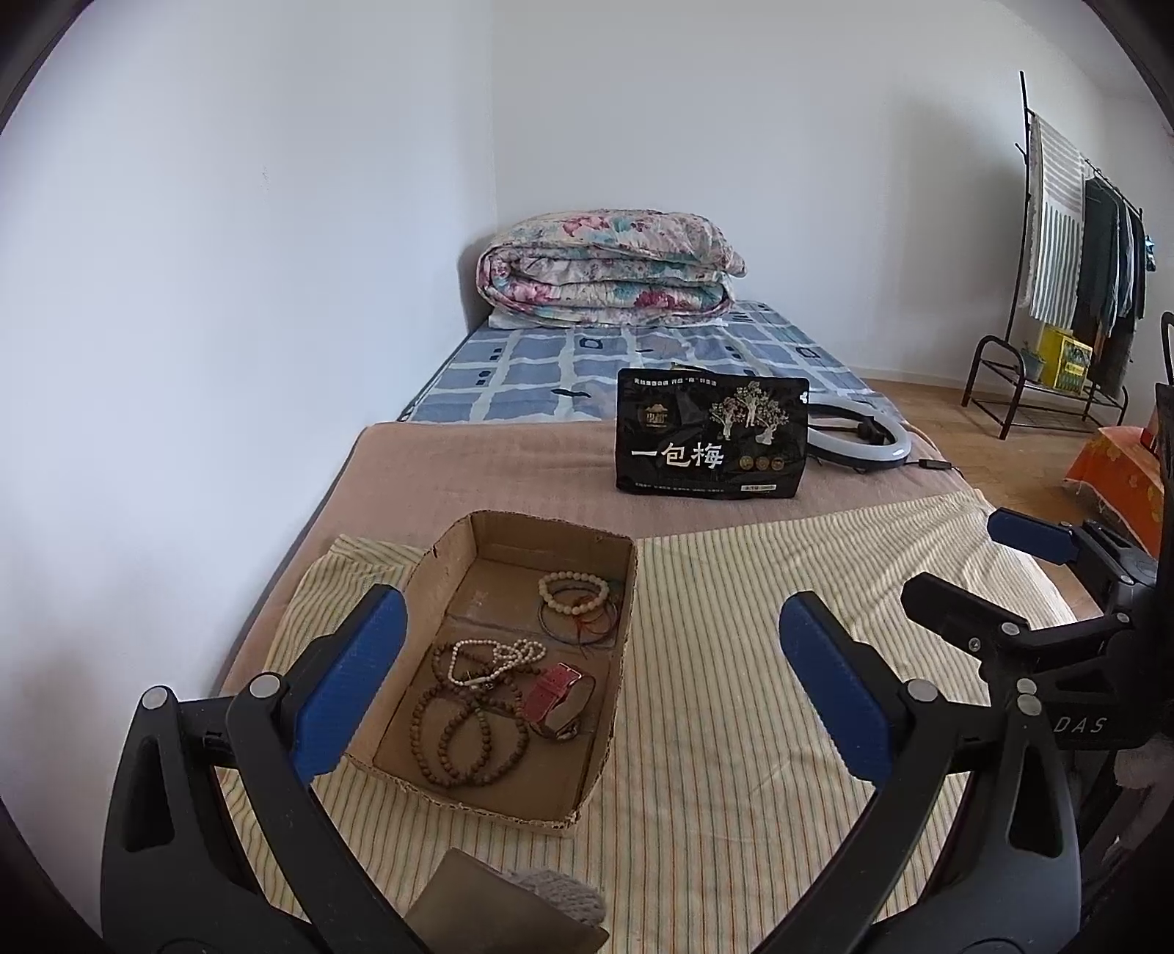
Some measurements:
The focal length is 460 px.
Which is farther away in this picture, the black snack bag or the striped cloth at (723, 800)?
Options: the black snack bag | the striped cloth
the black snack bag
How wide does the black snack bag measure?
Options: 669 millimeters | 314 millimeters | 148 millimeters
148 millimeters
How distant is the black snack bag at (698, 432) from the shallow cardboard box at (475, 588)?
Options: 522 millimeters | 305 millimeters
305 millimeters
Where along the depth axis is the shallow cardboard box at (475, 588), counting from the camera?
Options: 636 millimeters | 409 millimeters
409 millimeters
